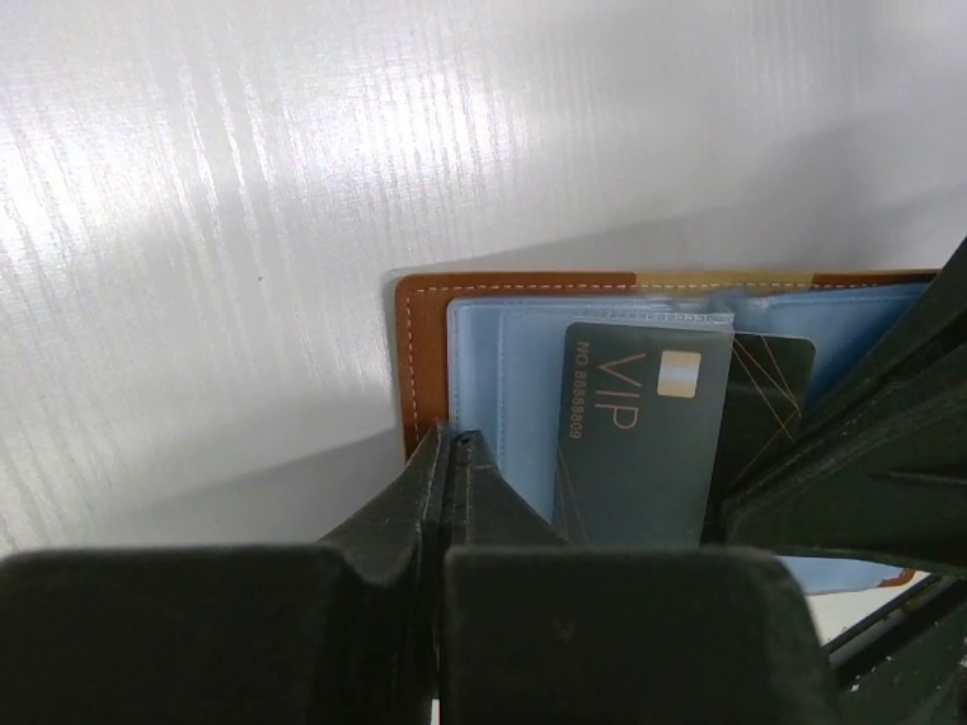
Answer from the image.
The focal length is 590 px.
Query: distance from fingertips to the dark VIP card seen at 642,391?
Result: The dark VIP card seen at 642,391 is 1.8 in away.
